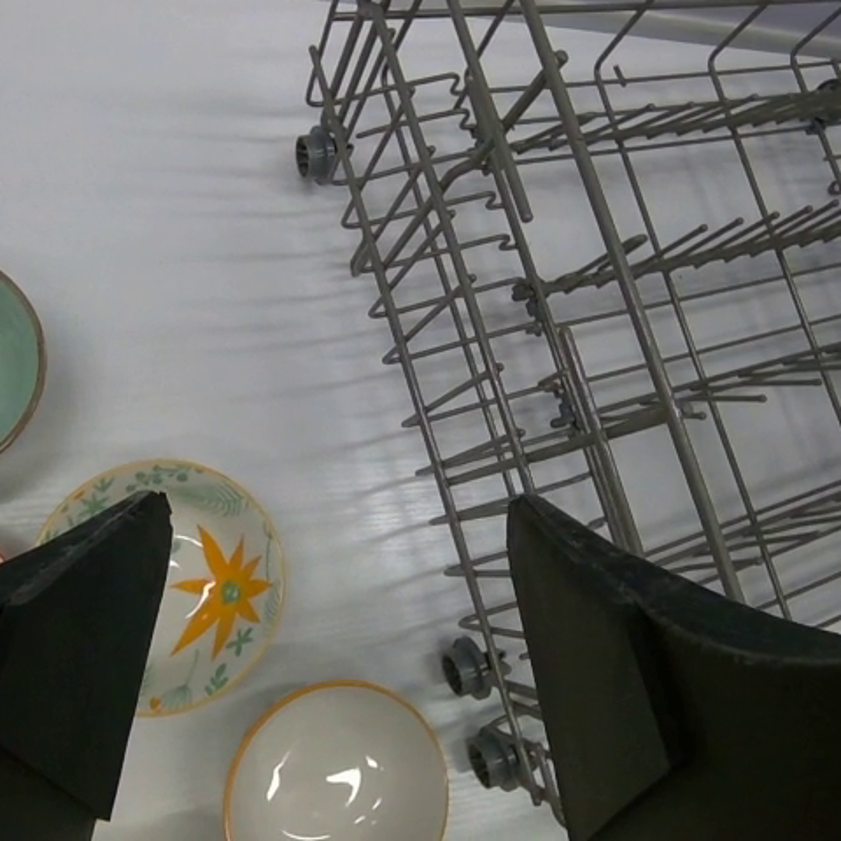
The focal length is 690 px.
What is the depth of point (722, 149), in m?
0.561
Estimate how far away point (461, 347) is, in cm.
44.7
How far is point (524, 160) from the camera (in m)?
0.486
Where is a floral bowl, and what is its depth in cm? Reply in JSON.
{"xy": [225, 596], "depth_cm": 37.7}
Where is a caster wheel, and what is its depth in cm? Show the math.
Pixel: (318, 144)
Opposite edges: (315, 127), (315, 181)
Size in pixels = 181 - 127 = 54 px
Real size ≈ 3.2 cm
Depth = focal length × real size / size in pixels = 690 × 3.2 / 54 = 40.9 cm
